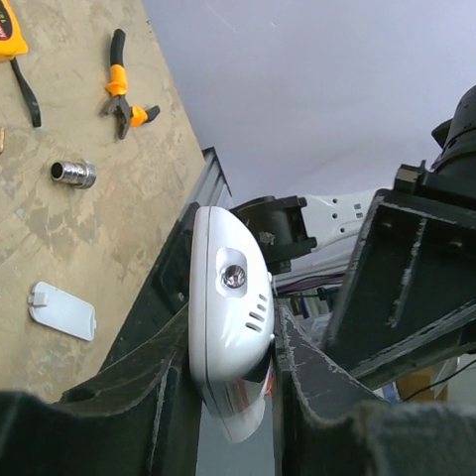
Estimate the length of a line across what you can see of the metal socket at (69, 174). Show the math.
Actual size: about 3.2 cm
Endpoints: (51, 174), (96, 174)
Size in pixels = 96 - 51 = 45 px
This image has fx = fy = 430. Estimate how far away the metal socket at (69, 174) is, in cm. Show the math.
Depth = focal length * actual size / size in pixels = 430 * 3.2 / 45 = 30.6 cm
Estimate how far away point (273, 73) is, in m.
0.70
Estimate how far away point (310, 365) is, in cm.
9.9
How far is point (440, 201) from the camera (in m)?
0.19
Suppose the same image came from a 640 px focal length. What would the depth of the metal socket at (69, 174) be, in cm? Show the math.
Depth = focal length * actual size / size in pixels = 640 * 3.2 / 45 = 45.5 cm
